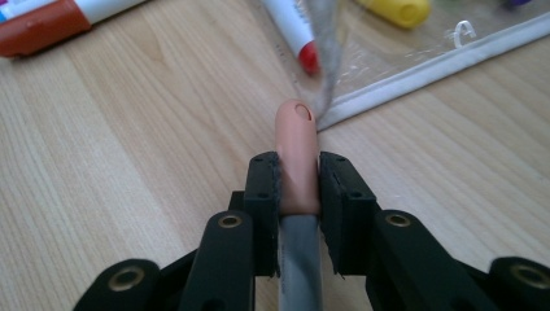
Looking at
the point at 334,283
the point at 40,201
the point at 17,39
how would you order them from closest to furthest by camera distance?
the point at 334,283, the point at 40,201, the point at 17,39

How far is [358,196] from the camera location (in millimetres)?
71

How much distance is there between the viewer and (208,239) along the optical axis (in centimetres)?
6.1

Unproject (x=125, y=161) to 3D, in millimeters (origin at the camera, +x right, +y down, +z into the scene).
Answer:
(-67, 3, 125)

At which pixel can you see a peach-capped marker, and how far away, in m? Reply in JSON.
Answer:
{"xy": [296, 156], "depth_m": 0.096}

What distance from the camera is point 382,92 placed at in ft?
0.443

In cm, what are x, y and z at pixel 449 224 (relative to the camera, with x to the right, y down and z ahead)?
(7.0, 2.8, 11.3)

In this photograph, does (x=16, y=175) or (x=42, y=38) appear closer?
(x=16, y=175)

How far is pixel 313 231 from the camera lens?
0.085 meters

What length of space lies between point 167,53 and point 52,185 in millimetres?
84

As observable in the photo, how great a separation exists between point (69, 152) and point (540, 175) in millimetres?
208

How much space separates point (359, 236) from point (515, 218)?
8.8 cm

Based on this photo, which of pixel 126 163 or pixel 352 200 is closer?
pixel 352 200

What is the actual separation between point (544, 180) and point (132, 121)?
0.609 ft

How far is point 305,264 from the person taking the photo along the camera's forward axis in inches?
3.11

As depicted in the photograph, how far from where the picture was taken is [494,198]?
0.117 meters

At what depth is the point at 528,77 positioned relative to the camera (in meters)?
0.143

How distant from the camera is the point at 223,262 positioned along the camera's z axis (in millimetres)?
54
